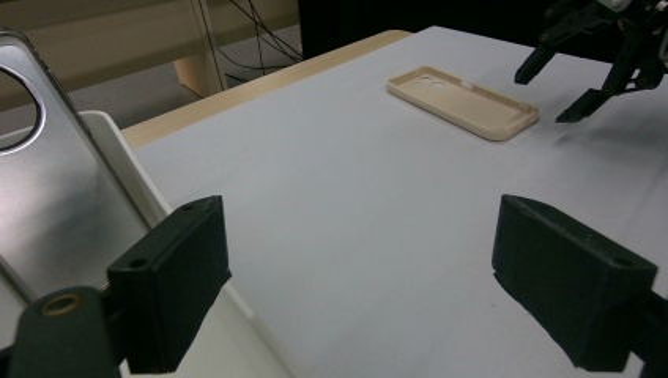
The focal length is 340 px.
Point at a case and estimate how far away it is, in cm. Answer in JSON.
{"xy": [465, 101], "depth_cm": 40.4}
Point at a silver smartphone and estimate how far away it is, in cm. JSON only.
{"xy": [55, 205], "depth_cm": 21.4}
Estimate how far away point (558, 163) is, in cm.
31.2
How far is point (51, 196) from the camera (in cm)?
21.3
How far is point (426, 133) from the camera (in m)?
0.360
